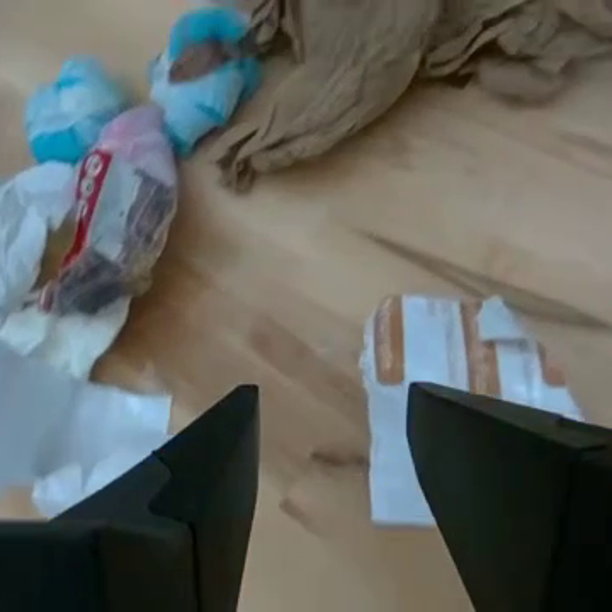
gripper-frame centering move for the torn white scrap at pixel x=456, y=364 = Right by 4.9cm, down by 2.7cm.
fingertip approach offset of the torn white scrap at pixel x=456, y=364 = 7.1cm.
